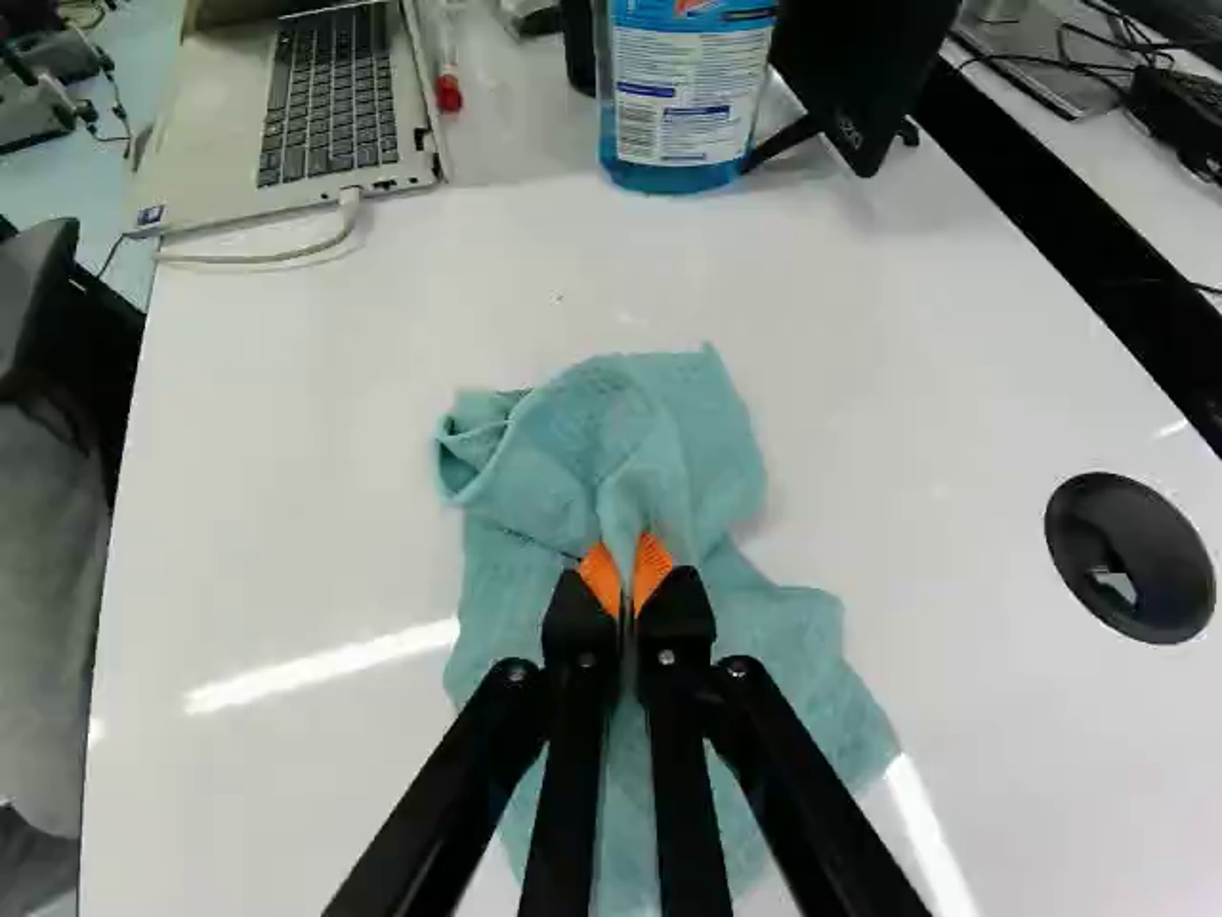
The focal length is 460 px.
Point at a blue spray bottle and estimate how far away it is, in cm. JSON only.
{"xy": [684, 98], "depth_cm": 28.1}
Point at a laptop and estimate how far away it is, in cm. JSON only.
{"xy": [323, 98], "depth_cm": 36.3}
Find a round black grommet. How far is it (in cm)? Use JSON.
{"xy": [1131, 558], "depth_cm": 22.4}
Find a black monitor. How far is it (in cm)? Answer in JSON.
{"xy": [860, 67], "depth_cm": 26.3}
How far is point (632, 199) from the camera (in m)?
0.338
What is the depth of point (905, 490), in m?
0.241
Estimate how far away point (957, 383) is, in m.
0.270
